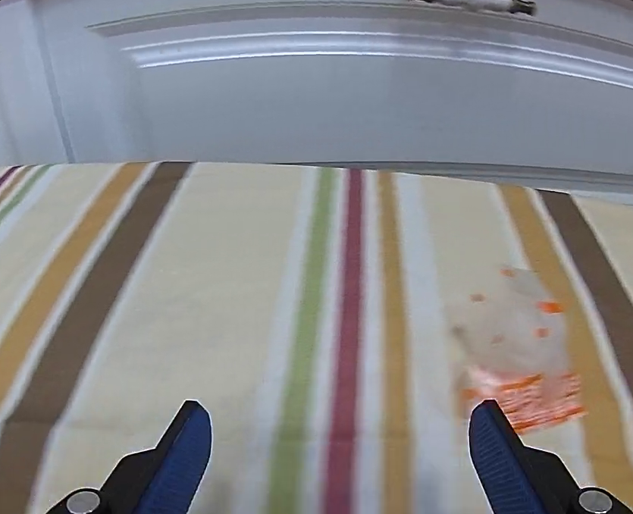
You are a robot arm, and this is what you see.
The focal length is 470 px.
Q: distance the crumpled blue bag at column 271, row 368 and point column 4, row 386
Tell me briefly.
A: I don't see a crumpled blue bag.
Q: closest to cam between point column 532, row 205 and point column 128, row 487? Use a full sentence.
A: Of point column 128, row 487 and point column 532, row 205, the one nearer the lens is point column 128, row 487.
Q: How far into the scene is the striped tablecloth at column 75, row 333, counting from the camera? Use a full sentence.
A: In camera coordinates, the striped tablecloth at column 75, row 333 has a depth of 22.0 centimetres.
